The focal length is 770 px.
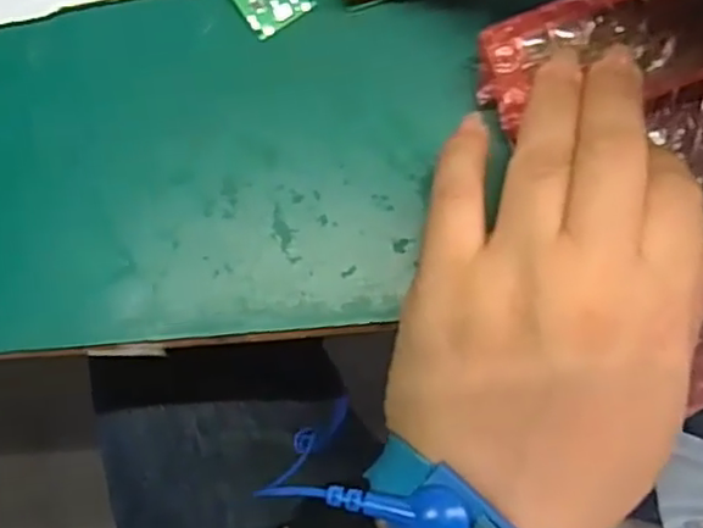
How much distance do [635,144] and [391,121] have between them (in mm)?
88

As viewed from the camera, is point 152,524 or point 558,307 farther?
point 152,524

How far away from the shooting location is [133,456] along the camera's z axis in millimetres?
469

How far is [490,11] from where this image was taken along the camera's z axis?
274 mm

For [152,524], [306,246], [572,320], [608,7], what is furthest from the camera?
[152,524]

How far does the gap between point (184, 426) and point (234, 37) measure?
0.891ft

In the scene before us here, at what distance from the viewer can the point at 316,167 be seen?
0.889ft

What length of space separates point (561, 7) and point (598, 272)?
0.303ft

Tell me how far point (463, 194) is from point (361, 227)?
55 mm

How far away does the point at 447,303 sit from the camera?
213 millimetres

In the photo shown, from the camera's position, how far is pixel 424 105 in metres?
0.272

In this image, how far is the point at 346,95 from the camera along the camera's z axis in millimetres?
275

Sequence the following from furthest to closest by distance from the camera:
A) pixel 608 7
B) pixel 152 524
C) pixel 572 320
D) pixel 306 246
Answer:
1. pixel 152 524
2. pixel 306 246
3. pixel 608 7
4. pixel 572 320

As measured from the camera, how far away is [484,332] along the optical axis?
0.682 ft

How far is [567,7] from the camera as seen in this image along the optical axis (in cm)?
24.5

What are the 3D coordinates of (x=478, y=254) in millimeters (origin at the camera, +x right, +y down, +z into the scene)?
(34, -3, 212)

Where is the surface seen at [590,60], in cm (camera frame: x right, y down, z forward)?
(7.4, -6.3, 24.6)

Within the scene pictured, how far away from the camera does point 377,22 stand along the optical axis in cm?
27.8

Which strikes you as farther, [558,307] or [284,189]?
[284,189]

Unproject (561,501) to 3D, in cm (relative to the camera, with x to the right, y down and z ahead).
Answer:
(5.4, 6.2, 20.6)

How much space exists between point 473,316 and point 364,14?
0.129 meters

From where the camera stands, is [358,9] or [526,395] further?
[358,9]

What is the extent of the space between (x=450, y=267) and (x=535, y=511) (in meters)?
0.067
